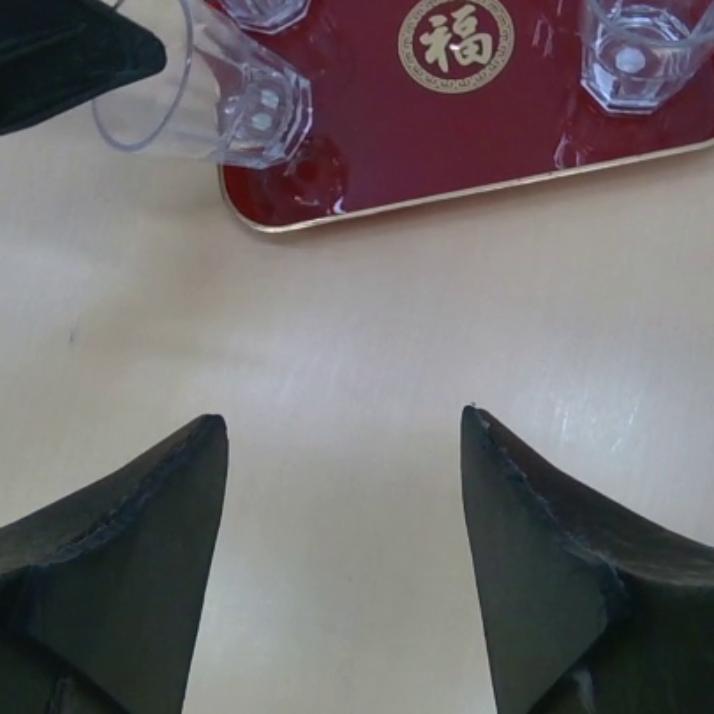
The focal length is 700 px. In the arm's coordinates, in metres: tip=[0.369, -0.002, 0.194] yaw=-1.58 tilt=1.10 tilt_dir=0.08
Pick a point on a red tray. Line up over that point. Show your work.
Red tray: at (408, 131)
Going straight down, the gripper lands at: (420, 463)
Gap right in the image ~ -0.001 m
Gap up in the image ~ 0.153 m
Image right, in the arm's axes = (cos(yaw), sin(yaw)) = (cos(-1.58), sin(-1.58)) = (-0.009, -1.000)
Image up, in the arm's axes = (-sin(yaw), cos(yaw)) = (1.000, -0.009)
Move = gap right * image right + gap up * image up = -0.001 * (-0.009, -1.000) + 0.153 * (1.000, -0.009) = (0.153, 0.000) m
New position = tip + move = (0.369, -0.002) + (0.153, 0.000) = (0.522, -0.002) m
Distance to move = sqrt(0.153**2 + 0.000**2) = 0.153 m
Lined up already (within 0.02 m)? 0.153 >= 0.02, so no
